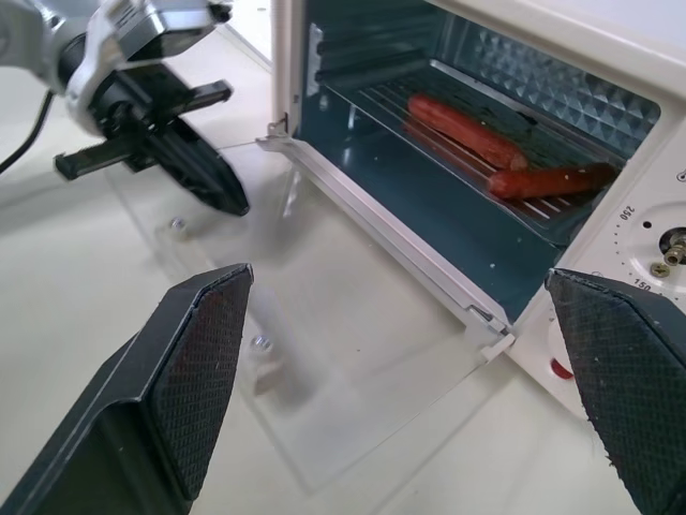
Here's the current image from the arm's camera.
> Which is farther from the spot the photo was taken from, pixel (491, 484) or the spot @ (472, 161)?
the spot @ (472, 161)
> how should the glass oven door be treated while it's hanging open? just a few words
gently, don't press down on it
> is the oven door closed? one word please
no
> Range to pixel (35, 205), in mm?
Somewhere near 329mm.
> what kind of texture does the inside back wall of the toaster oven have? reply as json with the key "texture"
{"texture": "embossed diamond pattern"}
> Depth reading at pixel (310, 209), in mm?
I'd estimate 364mm.
